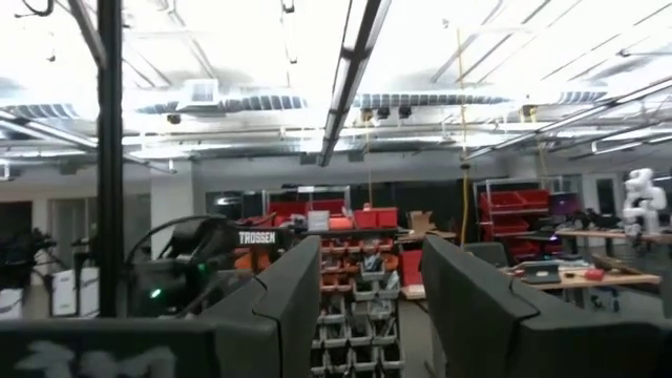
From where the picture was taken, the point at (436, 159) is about 528.3 cm away.
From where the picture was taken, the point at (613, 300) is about 386.0 cm away.
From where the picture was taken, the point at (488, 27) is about 313.8 cm away.
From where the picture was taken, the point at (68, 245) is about 433.4 cm away.
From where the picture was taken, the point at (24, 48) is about 305.4 cm away.
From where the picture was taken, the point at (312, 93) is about 395.1 cm away.
